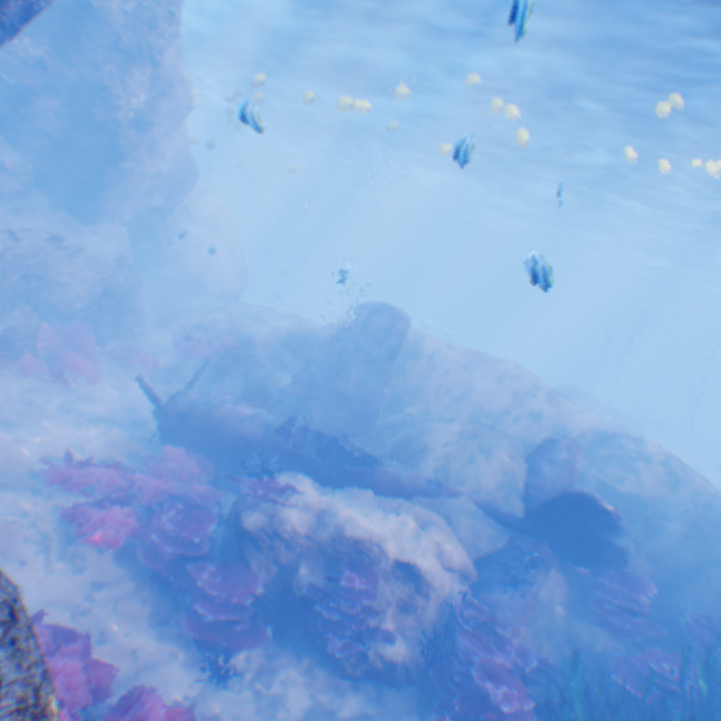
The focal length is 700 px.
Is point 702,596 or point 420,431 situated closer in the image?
point 702,596

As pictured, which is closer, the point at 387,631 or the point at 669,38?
the point at 387,631

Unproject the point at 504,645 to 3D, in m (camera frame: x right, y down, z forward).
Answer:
(2.35, 4.46, 12.08)

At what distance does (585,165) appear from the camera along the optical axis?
33248 mm

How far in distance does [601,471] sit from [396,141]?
29258 mm

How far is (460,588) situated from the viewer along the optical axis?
12.9 metres

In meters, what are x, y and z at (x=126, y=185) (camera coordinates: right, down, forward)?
(-7.78, -5.93, 23.11)

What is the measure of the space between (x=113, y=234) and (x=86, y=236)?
4.89ft

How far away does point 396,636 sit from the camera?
464 inches

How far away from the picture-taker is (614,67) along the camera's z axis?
19.9 meters

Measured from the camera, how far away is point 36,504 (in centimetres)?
1297

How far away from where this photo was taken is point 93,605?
11.5 m

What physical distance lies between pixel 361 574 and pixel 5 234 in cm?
1360

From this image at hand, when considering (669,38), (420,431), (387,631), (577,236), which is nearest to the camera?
(387,631)

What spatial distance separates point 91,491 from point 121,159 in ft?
39.2

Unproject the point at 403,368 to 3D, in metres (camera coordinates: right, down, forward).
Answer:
(1.36, 0.10, 21.98)

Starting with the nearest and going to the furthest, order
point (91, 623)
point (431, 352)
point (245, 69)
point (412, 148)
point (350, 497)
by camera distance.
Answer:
1. point (91, 623)
2. point (350, 497)
3. point (431, 352)
4. point (245, 69)
5. point (412, 148)

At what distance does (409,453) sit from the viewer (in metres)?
15.3

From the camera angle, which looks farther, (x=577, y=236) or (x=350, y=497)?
(x=577, y=236)

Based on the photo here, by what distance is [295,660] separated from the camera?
11881mm

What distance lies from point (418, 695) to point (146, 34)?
18.4 meters

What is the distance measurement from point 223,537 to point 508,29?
15705mm

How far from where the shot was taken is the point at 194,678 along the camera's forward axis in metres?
11.1
